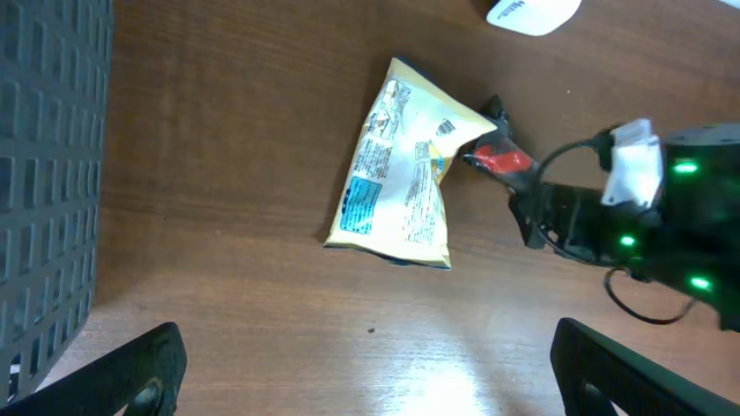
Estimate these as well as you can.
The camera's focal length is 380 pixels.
Say whether the arm needs to shift left or right to align with the grey basket at (54, 30).
A: left
B: right
Answer: A
quick one: wrist camera frame, up or down for the fingers to point at the grey basket at (54, 30)
A: up
B: down
Answer: A
From the camera, how far is the grey basket at (54, 30)?
A: 544mm
B: 850mm
C: 348mm
D: 222mm
Answer: D
